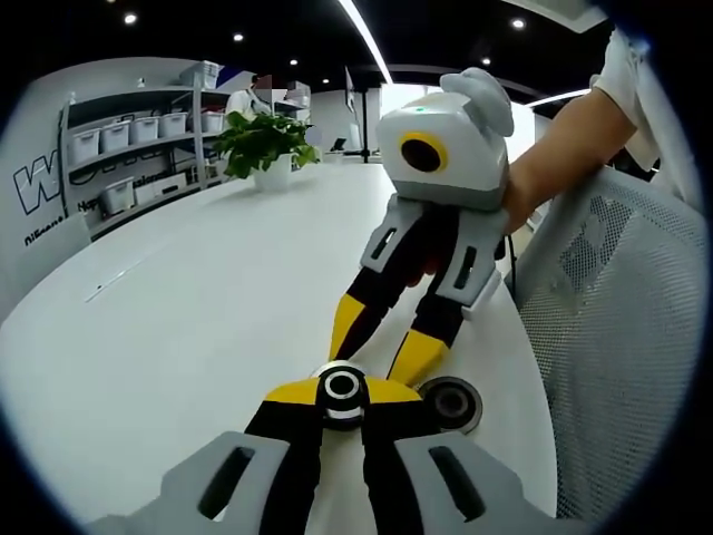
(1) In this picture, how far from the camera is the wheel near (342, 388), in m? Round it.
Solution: 0.12 m
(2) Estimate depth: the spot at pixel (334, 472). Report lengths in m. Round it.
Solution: 0.09 m
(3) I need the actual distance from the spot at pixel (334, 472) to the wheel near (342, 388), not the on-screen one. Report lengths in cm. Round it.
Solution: 5 cm
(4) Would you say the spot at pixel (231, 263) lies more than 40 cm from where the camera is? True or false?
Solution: false
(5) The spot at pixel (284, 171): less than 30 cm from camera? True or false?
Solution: false
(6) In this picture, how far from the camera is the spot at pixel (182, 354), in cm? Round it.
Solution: 15 cm
